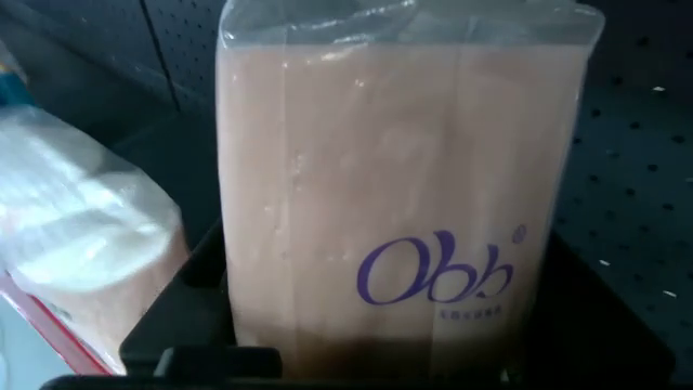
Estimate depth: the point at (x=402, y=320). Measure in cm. The camera is 7.2 centimetres from the point at (x=402, y=320).
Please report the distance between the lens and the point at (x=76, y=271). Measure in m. 0.152 metres.
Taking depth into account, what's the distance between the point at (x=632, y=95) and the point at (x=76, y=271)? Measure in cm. I get 33.2 centimetres.
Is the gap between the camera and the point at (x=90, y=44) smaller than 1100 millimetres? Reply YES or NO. YES.
